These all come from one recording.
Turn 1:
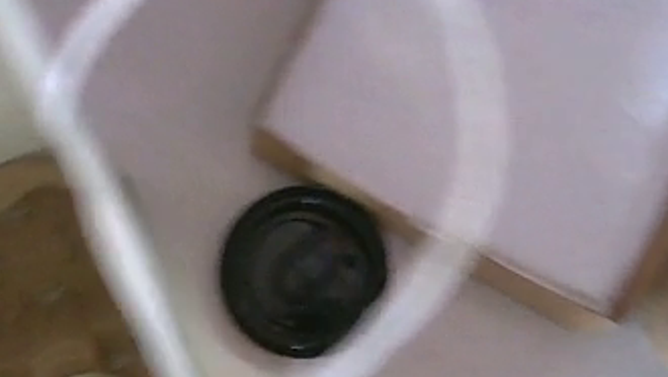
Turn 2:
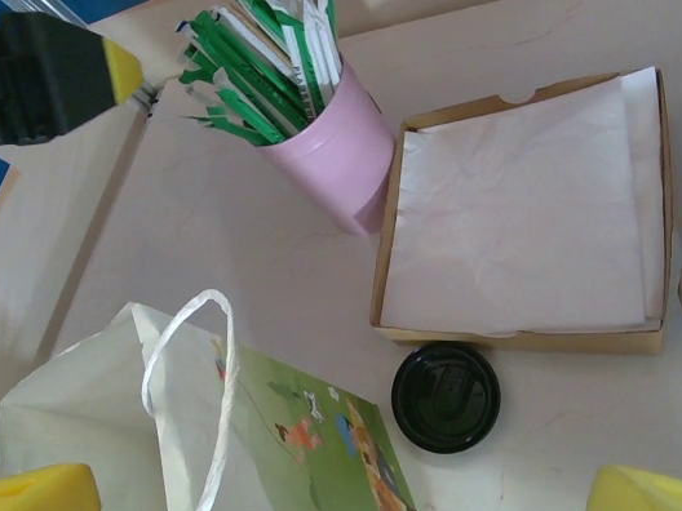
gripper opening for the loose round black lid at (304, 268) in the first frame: 3.3 inches.
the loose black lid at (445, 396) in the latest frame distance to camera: 16.5 inches.
